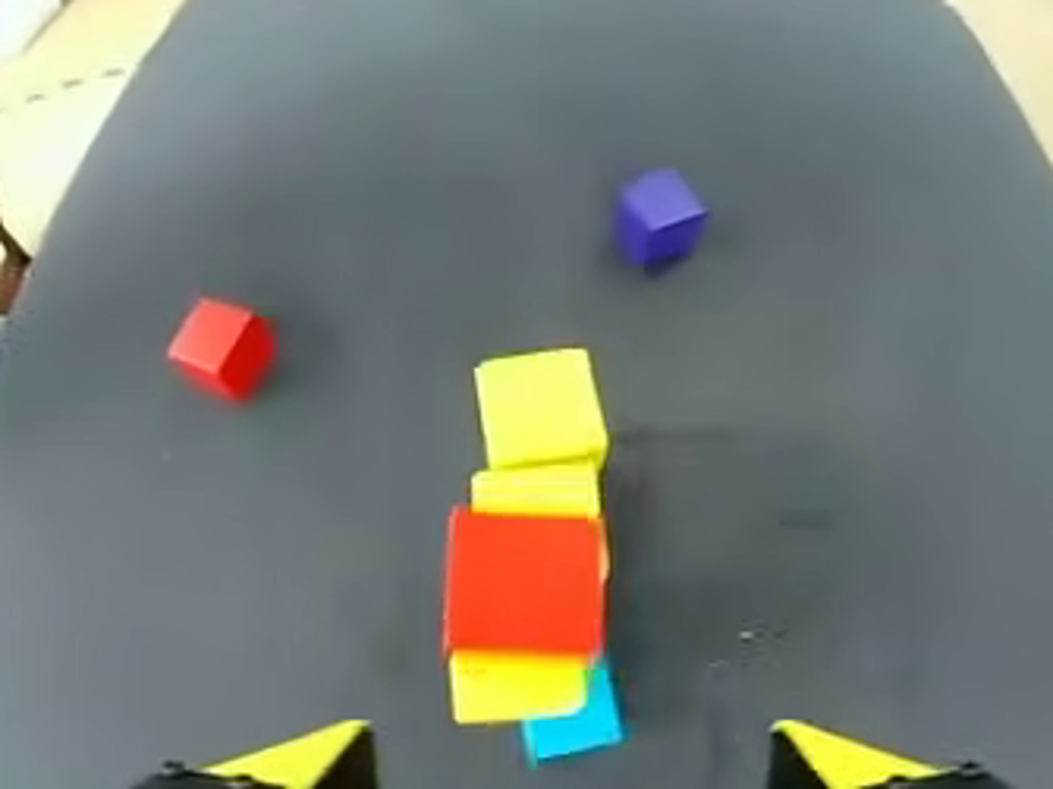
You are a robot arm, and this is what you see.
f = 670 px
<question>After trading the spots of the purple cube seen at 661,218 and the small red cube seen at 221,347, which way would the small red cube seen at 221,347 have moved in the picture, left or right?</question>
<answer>right</answer>
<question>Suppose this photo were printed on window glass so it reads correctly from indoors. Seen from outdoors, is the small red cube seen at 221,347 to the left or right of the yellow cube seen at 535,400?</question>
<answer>right</answer>
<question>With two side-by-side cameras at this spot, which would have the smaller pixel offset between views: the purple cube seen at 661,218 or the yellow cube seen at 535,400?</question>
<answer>the purple cube</answer>
